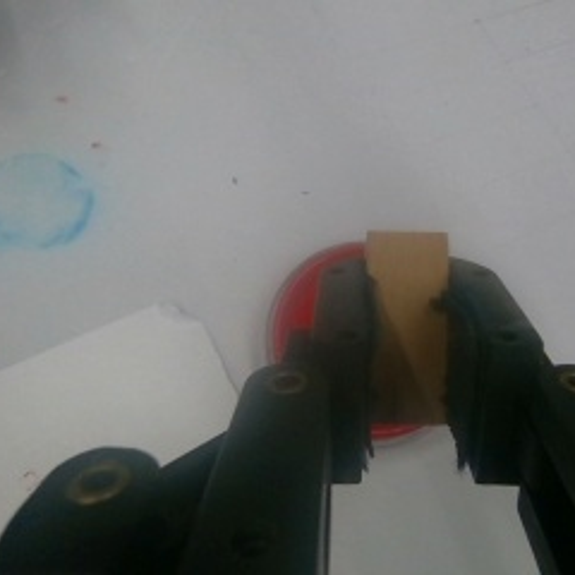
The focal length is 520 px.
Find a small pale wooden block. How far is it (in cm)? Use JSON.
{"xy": [406, 255], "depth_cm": 9.6}
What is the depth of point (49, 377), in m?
0.189
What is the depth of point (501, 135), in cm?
25.9
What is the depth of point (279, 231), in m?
0.223
